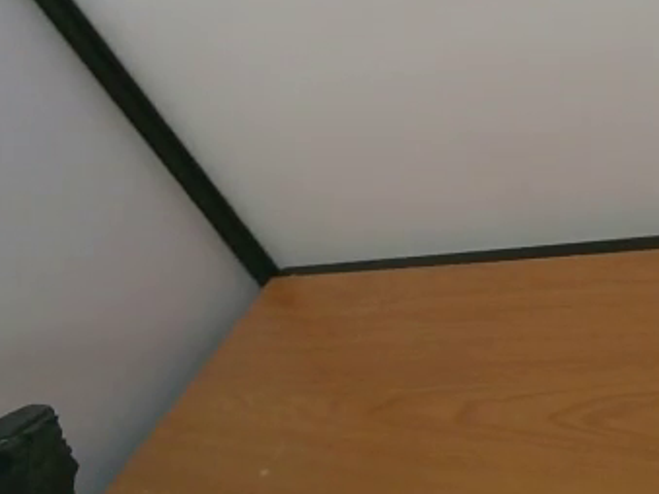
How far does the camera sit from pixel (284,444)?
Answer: 78.1 cm
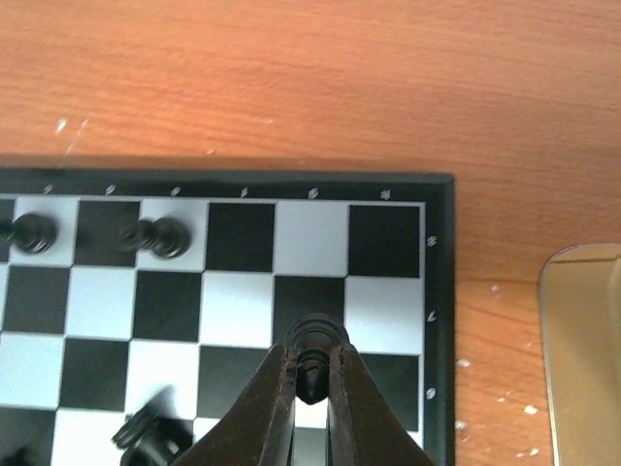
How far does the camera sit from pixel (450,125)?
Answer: 18.4 cm
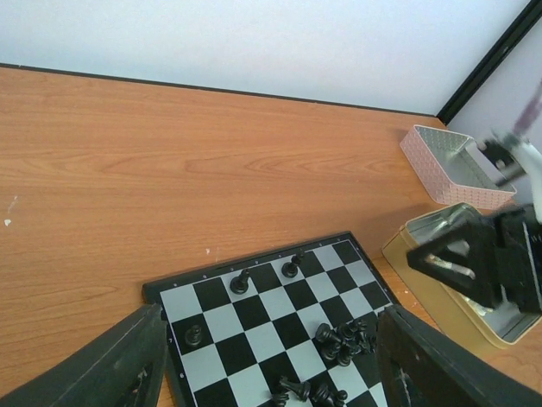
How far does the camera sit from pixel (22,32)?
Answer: 49.2 cm
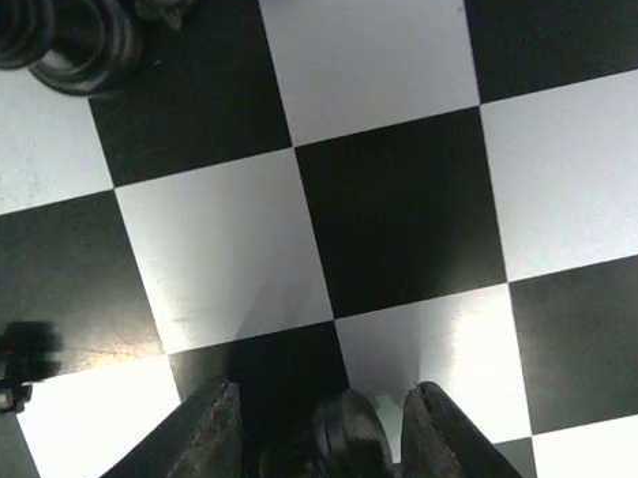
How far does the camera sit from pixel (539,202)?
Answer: 9.1 cm
